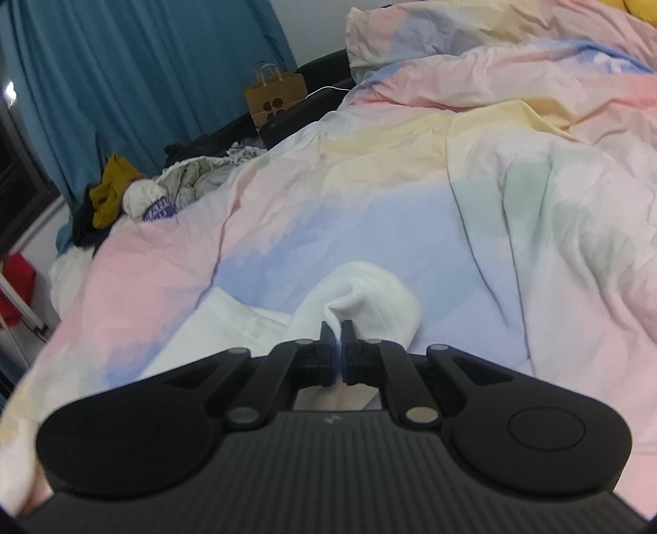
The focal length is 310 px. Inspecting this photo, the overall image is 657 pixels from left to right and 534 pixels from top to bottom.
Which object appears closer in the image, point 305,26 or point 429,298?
point 429,298

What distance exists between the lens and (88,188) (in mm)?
987

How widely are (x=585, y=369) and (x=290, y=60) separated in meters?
2.004

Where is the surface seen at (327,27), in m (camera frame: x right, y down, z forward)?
(-0.038, -1.210, 1.282)

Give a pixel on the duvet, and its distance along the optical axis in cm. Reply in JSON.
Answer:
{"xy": [369, 214], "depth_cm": 30.7}

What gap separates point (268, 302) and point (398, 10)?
31.52 inches

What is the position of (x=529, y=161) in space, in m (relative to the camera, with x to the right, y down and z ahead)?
(0.194, -0.096, 0.250)

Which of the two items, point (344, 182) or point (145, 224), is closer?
point (344, 182)

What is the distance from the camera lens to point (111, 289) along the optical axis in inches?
13.05

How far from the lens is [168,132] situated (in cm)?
129.1

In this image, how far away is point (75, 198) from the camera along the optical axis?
95.7cm

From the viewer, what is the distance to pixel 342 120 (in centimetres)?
57.2

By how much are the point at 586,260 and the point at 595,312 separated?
4.1 cm

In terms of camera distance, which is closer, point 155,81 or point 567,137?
point 567,137

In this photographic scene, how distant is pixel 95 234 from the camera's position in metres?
0.868

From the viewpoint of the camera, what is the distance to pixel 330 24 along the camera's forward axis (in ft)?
4.124

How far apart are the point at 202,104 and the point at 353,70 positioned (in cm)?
93.8

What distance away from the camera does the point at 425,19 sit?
1.823 ft
